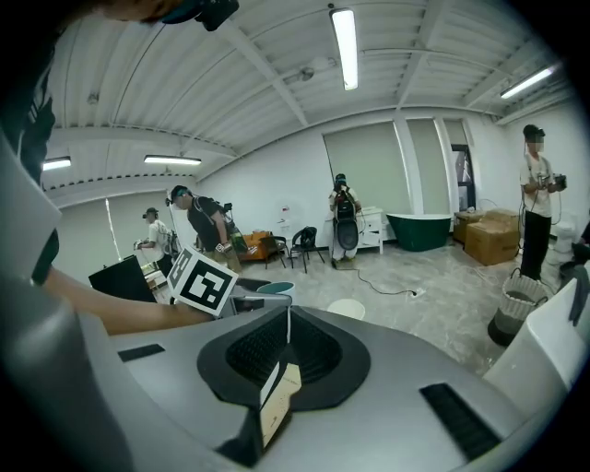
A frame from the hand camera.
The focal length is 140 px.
How far off is the spot at 328,221 from whoever took this picture? Measure in m. Answer: About 2.46m
The spot at 278,131 further away than the spot at 341,245? Reply YES or NO. Answer: YES
Estimate the camera's range to the spot at 204,120. Measure in m. Answer: About 1.63m
Please tell me the depth of the spot at 178,220 as seen from the camera. Measure in m. Answer: About 3.31m
Distance, the spot at 278,131 to the spot at 204,120? Measure in m. Answer: About 1.50m
What distance is there between the spot at 328,221 and the spot at 293,270? Measure in m. Answer: About 1.09m
